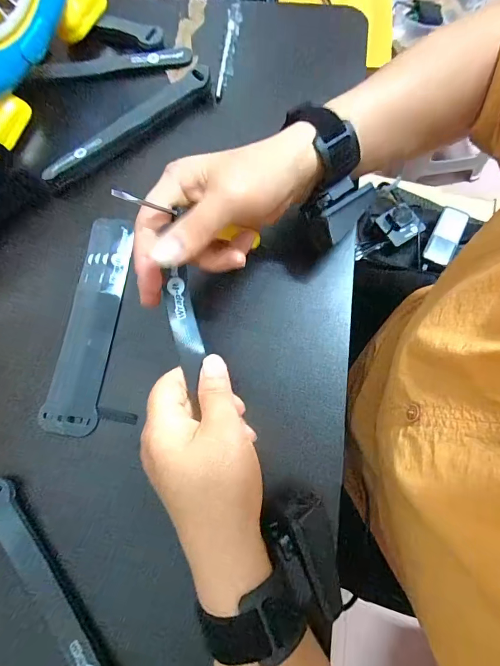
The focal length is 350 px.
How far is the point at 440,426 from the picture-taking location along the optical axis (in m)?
0.236

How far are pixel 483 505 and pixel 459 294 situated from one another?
0.455 feet

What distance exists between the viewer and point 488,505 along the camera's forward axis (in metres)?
0.192

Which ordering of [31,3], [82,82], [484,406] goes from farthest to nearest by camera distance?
1. [82,82]
2. [31,3]
3. [484,406]

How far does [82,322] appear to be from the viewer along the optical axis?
0.323 meters

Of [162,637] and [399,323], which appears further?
[399,323]

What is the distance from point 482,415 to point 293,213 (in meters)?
0.207

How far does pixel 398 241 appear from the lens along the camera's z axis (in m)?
0.687

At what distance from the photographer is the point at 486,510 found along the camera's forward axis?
191mm

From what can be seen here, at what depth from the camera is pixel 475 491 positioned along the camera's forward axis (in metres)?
0.201

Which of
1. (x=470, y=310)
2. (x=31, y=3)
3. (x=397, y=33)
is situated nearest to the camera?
(x=470, y=310)

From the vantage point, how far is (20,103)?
36.3 cm

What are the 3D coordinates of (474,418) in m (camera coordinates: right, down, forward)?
(0.144, 0.055, 0.225)

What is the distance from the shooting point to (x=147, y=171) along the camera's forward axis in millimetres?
383

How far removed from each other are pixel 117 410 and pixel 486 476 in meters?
0.271

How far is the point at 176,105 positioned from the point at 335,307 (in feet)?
0.854

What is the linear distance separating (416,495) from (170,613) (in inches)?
8.42

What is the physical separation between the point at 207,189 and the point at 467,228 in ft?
2.151

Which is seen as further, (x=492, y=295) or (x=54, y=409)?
(x=54, y=409)

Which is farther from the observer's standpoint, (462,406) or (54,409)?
(54,409)

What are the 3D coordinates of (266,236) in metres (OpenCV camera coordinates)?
(0.014, -0.087, 0.316)

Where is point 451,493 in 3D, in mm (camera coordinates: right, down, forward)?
(120, 95, 208)

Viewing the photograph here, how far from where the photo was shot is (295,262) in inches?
12.99
